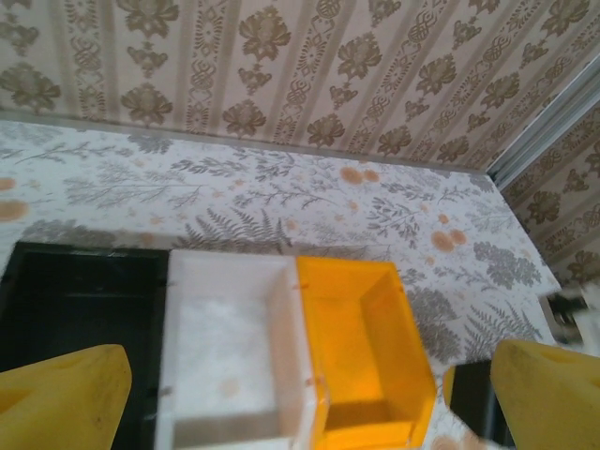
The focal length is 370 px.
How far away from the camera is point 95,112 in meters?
0.516

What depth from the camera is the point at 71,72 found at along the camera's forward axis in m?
0.466

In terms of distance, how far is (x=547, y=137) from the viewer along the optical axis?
0.699m

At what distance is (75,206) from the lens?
1.363 feet

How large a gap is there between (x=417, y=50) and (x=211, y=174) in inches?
13.90

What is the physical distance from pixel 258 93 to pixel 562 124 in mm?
568

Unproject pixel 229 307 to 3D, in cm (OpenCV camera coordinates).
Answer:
(-8.1, 9.0, 40.1)

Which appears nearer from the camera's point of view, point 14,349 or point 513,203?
point 14,349

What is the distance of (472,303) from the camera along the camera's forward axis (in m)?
0.526

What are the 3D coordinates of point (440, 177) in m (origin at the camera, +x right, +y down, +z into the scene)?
(0.261, -0.091, 0.695)

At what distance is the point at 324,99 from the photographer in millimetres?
574

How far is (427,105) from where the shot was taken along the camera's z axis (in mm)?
625

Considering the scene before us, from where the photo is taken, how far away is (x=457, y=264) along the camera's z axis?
0.564 m

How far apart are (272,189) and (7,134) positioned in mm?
337

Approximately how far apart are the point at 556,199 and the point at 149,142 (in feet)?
2.393

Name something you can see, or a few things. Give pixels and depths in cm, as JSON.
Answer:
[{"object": "white bin", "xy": [230, 265], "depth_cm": 34.8}]

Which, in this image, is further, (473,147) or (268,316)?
(473,147)

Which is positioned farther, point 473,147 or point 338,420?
point 473,147
